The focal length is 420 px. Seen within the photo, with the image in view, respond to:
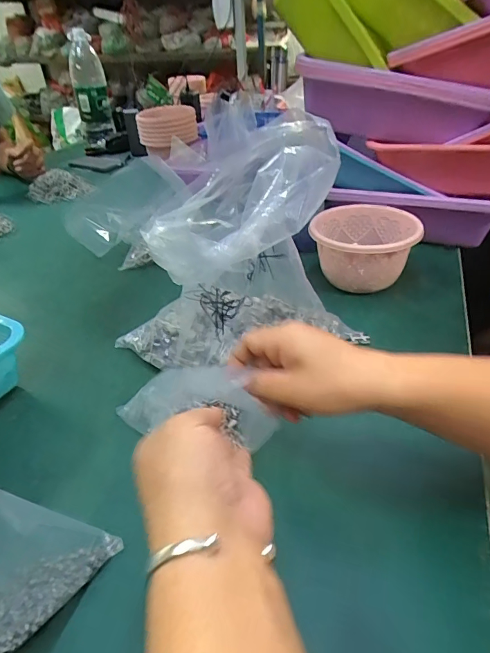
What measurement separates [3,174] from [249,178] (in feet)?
3.473

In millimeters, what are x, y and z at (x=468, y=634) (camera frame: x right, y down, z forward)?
(146, 202, 275)

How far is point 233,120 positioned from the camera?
40.53 inches

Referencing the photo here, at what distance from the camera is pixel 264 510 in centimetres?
21.2

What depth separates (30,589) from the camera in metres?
0.302

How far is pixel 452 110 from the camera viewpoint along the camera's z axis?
552mm

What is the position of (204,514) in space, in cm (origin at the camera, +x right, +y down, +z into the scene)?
(-1.8, 8.2, 18.3)

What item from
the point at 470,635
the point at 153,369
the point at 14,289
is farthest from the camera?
the point at 14,289

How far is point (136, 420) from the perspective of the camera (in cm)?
42.9

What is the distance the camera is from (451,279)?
61.2 centimetres

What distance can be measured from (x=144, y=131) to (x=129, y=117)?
0.211 meters

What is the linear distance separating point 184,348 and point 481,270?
0.893m

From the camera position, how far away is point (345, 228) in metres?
0.657

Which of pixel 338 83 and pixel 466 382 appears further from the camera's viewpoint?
pixel 338 83

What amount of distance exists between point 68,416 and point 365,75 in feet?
1.880

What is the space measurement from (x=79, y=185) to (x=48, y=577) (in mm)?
961

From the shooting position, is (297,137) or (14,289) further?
(14,289)

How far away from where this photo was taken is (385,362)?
28.9 cm

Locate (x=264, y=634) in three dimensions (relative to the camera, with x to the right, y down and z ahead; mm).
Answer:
(7, 115, 156)

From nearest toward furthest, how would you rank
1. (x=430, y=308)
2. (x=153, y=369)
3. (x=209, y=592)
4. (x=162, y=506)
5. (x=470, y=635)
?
(x=209, y=592)
(x=162, y=506)
(x=470, y=635)
(x=153, y=369)
(x=430, y=308)

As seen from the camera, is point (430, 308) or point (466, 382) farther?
point (430, 308)

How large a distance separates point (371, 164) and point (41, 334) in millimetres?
558

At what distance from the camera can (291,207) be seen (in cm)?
34.5
